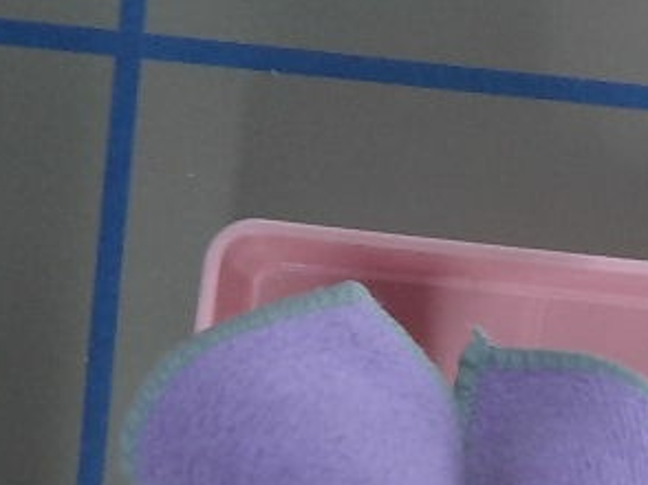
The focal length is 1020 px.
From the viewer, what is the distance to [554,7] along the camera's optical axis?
0.416 meters

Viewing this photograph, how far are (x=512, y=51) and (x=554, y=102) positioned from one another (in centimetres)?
2.7

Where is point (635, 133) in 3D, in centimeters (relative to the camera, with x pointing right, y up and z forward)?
(12.8, 4.5, 41.4)

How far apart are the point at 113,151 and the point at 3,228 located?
2.04 inches

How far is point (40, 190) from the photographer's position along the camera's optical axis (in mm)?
407

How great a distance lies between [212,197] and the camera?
40.8 centimetres

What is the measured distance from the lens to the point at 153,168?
408 millimetres

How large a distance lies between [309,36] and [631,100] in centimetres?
13.3

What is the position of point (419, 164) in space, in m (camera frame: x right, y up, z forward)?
(0.039, 0.031, 0.411)

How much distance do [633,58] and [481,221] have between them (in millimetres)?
92

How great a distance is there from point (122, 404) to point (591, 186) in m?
0.208

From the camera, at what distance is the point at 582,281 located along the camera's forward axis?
39.1 cm

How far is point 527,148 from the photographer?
413mm

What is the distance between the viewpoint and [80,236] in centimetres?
40.6

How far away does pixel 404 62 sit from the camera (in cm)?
41.3

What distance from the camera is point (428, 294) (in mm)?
406

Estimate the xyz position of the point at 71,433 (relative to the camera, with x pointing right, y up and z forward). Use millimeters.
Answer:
(-98, -75, 402)
